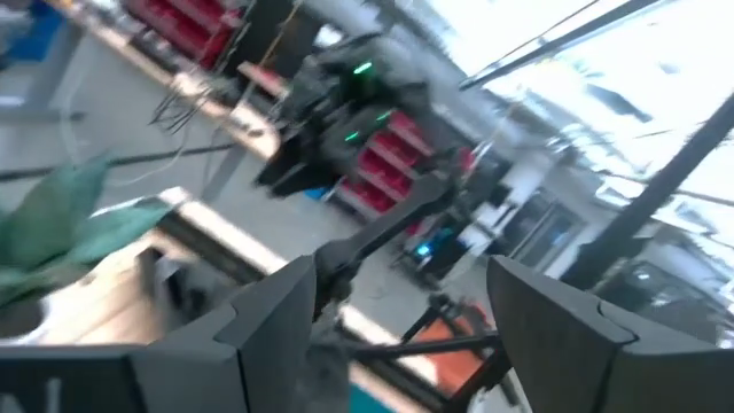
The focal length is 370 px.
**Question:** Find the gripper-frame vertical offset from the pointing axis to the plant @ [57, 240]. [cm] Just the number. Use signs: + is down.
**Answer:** 7.3

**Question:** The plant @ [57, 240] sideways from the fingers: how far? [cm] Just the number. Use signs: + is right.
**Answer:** -27.0

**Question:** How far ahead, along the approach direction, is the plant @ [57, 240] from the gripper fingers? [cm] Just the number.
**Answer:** 18.0

